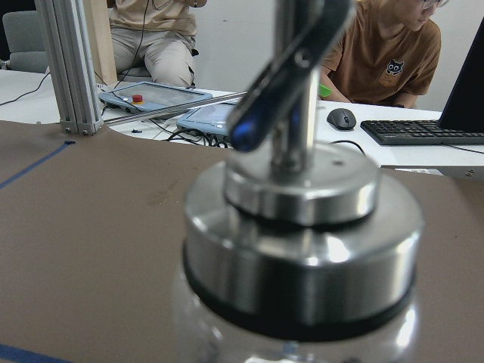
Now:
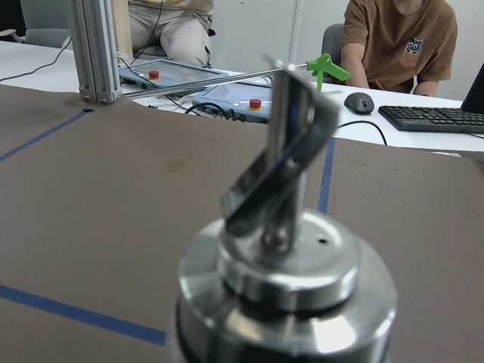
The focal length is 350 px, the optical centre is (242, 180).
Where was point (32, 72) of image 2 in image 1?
[16, 99]
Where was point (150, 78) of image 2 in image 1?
[134, 102]
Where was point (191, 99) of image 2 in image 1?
[175, 122]
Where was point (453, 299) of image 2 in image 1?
[432, 328]
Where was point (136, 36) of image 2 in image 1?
[120, 59]
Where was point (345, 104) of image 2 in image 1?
[327, 120]
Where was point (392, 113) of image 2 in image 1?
[373, 128]
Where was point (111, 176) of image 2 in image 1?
[92, 213]
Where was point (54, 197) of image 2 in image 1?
[34, 238]
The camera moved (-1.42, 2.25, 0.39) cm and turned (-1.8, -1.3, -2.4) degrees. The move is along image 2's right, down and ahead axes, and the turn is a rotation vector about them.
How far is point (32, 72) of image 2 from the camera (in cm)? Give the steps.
Same point in image 1: (16, 99)
Lens distortion: small
Without the rotation = (16, 99) rotated by (1.8, 1.3, 2.4) degrees = (29, 79)
Shift in y = 79 - 72 = 7 px, too small to triangulate
Depth ≈ 108.4 cm
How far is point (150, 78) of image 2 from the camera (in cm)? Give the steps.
Same point in image 1: (134, 102)
Lens distortion: small
Without the rotation = (134, 102) rotated by (1.8, 1.3, 2.4) degrees = (145, 87)
Shift in y = 87 - 78 = 9 px, too small to triangulate
Depth ≈ 98.2 cm
